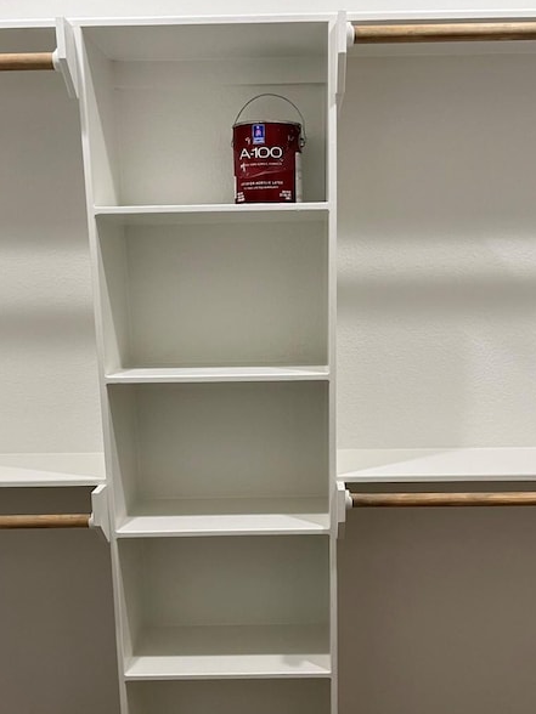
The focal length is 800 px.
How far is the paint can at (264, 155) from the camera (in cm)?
166.6
